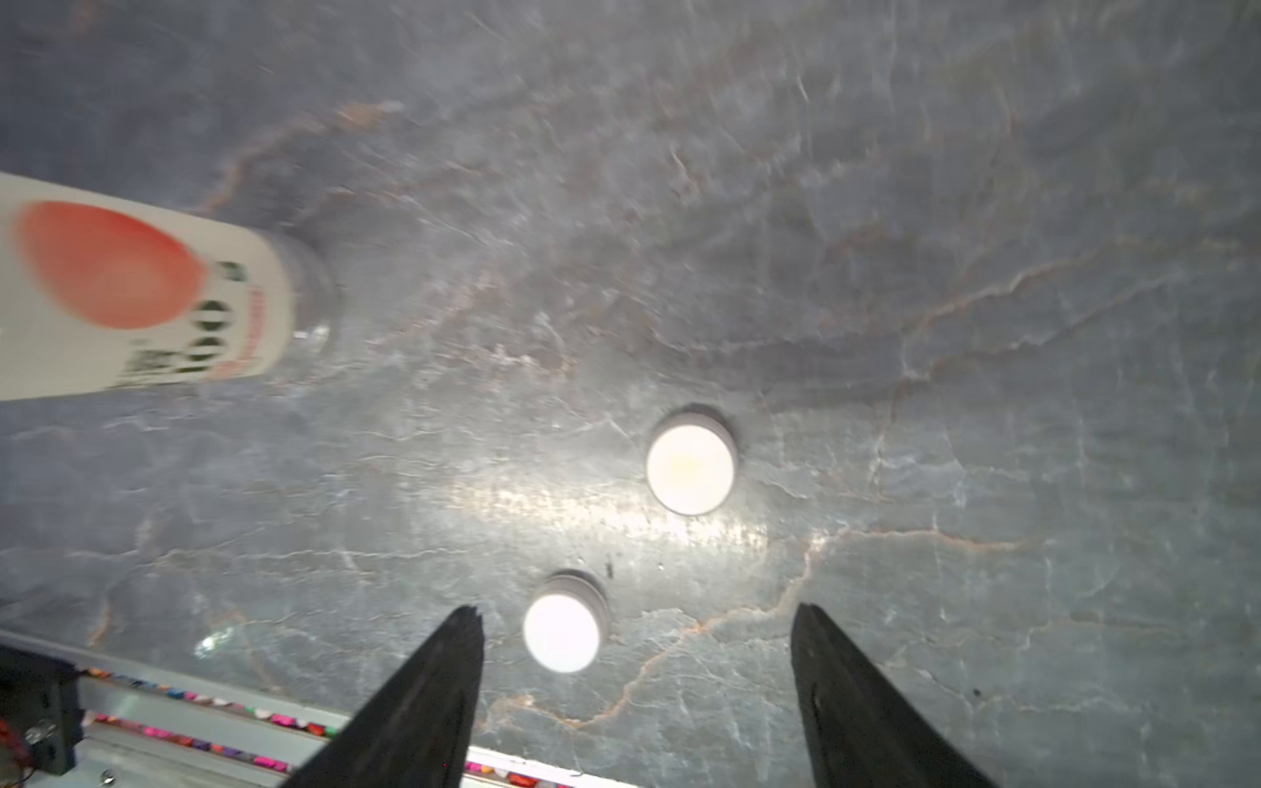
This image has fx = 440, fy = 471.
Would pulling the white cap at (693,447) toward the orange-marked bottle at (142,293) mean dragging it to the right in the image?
no

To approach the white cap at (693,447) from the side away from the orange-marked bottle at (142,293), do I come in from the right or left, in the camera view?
right

